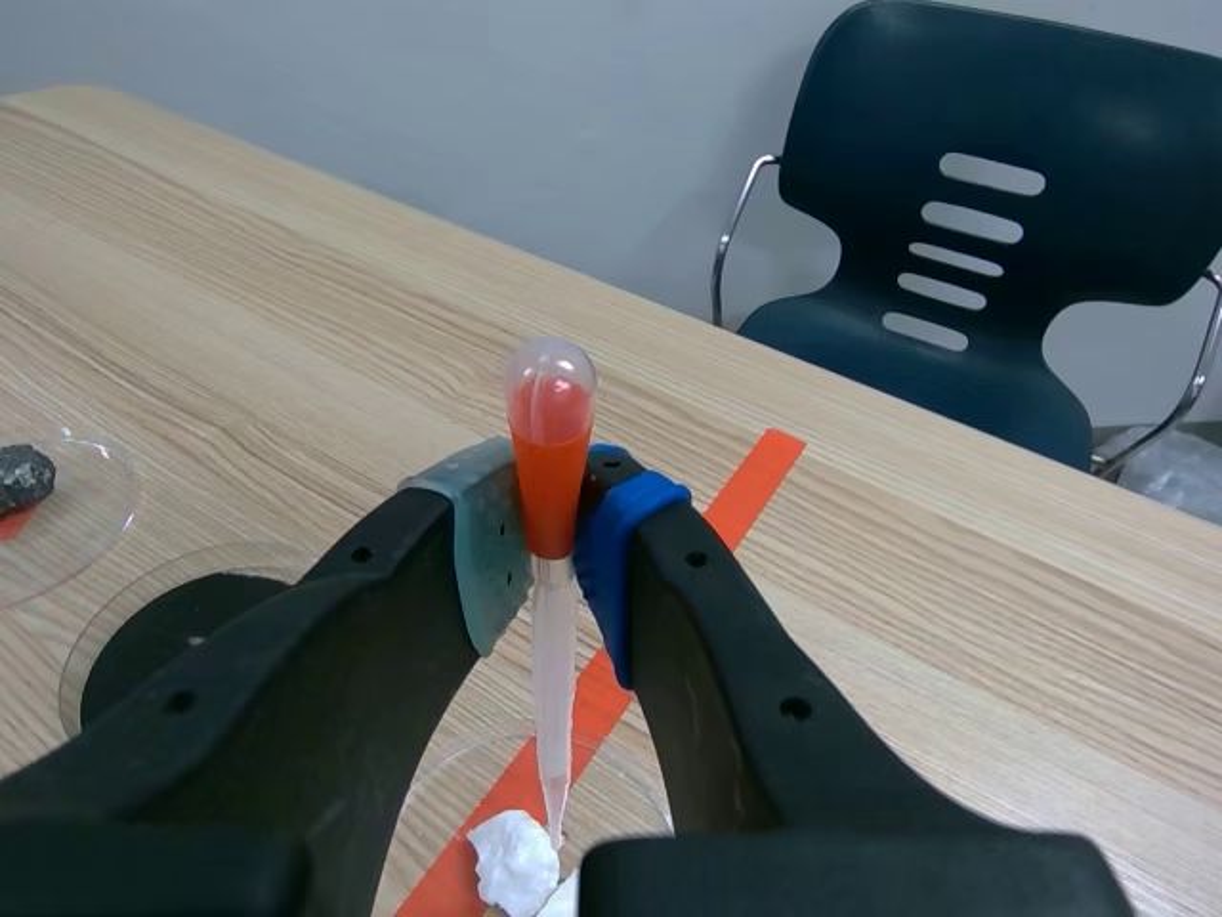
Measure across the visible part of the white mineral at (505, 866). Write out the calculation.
True span ≈ 2.2 cm
Edges: (476, 872), (556, 856)
Apparent span = √((556 - 476)² + (872 - 856)²) = 82 px
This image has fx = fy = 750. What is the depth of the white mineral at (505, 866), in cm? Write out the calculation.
Depth = focal length × true span / apparent span = 750 × 2.2 / 82 = 20.1 cm
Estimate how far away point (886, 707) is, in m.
0.256
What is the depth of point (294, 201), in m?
0.484
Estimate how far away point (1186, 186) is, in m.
0.693
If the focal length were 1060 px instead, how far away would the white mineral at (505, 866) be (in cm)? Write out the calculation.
Depth = focal length × true span / apparent span = 1060 × 2.2 / 82 = 28.4 cm
